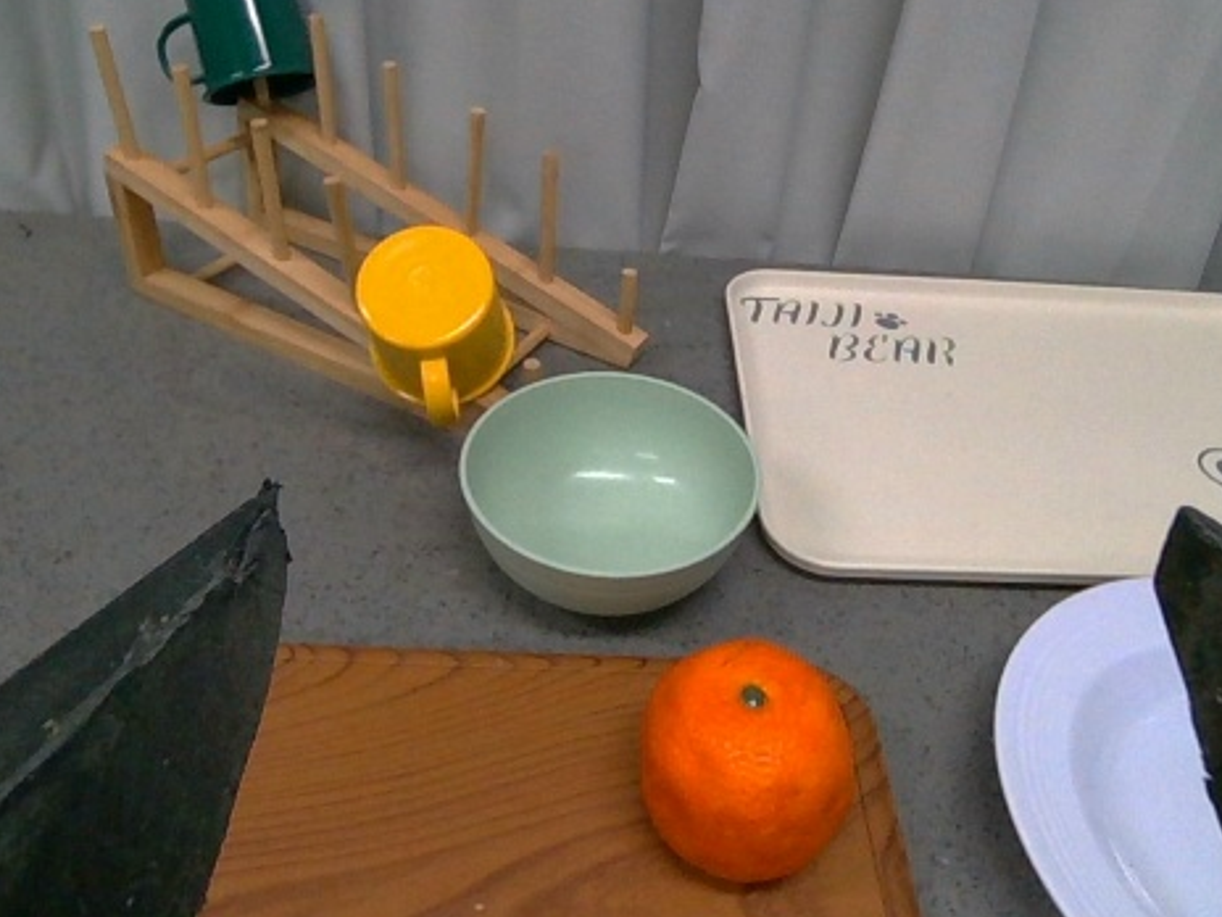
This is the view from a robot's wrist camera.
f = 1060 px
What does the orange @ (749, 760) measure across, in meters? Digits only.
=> 0.071
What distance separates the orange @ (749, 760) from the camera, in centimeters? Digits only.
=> 33.6
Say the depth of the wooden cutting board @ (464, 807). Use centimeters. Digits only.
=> 38.4
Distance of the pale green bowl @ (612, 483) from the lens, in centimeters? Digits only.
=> 53.0
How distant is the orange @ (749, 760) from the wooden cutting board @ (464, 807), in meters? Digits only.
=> 0.115
